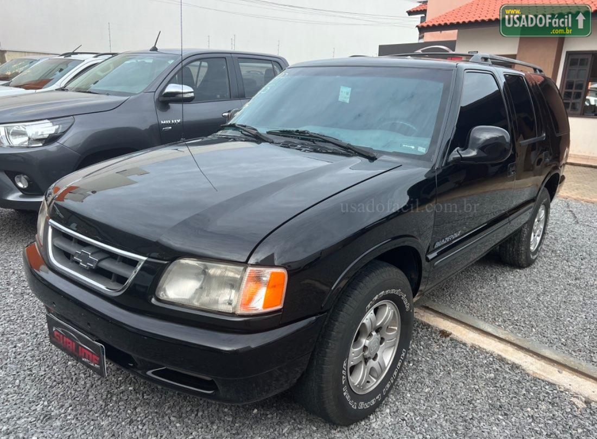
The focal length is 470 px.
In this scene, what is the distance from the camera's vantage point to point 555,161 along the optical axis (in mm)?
4414

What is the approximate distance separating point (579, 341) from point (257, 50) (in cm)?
4668

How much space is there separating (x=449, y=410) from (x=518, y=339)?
3.37ft

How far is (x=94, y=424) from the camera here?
2.28 meters

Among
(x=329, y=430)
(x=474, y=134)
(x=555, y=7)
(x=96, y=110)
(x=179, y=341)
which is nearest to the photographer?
(x=179, y=341)

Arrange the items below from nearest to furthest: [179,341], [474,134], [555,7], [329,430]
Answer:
[179,341]
[329,430]
[474,134]
[555,7]

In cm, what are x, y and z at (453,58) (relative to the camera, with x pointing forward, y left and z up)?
(371, -122, 126)

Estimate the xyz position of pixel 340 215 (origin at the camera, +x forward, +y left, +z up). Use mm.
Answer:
(2088, -186, 19)

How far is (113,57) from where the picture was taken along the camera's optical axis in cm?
591

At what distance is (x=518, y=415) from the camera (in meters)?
2.47

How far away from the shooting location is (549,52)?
38.4ft

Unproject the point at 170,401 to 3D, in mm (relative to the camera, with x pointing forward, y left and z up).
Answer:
(2453, 663, -943)

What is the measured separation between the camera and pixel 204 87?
5.56 meters

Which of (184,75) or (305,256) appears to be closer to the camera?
(305,256)

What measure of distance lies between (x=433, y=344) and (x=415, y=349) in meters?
0.15

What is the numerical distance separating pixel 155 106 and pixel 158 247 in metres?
3.38

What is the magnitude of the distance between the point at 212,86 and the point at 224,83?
17 centimetres

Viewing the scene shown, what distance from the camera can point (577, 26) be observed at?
11.3 meters

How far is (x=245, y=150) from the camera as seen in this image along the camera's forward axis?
2873 mm

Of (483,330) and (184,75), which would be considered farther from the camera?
(184,75)

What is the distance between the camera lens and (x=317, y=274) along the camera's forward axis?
6.34ft

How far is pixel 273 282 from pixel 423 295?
4.53 feet

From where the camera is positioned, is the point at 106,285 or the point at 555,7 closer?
the point at 106,285
